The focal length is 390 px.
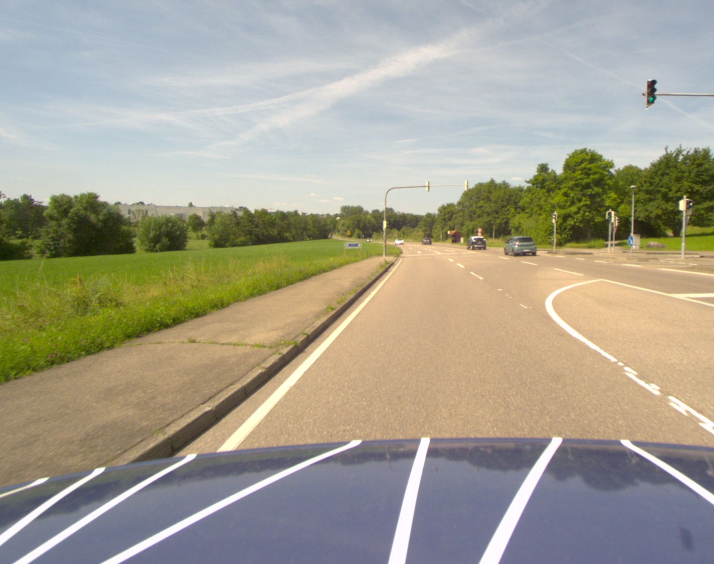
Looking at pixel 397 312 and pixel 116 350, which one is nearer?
pixel 116 350

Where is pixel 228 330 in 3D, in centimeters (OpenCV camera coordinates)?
(-211, 80, 740)

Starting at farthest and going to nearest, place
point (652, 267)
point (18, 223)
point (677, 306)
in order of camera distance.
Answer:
point (18, 223), point (652, 267), point (677, 306)

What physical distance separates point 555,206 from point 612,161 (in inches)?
539

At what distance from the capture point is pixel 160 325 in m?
7.17

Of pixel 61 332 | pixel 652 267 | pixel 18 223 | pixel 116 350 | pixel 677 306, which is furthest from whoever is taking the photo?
pixel 18 223

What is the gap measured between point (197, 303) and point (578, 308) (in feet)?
26.8

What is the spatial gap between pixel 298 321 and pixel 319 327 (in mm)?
640

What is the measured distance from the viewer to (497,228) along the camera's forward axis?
2612 inches

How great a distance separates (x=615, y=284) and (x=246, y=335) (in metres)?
10.8

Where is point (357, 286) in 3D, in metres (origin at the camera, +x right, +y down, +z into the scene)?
(0.14, 0.12, 12.97)

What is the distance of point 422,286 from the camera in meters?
13.0

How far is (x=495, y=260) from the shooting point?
24.1m

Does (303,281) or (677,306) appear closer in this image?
(677,306)

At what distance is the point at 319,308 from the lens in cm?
908

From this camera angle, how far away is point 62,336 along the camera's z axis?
6259mm

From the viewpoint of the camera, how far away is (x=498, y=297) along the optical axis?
1018 centimetres

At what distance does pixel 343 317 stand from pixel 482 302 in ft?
11.4

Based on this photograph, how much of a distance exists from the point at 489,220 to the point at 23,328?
71.9 metres

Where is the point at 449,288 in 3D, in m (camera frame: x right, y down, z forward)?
(3.08, 0.22, 12.27)

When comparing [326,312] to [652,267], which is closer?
[326,312]

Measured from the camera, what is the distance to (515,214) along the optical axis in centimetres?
6030

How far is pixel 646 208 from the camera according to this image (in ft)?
154
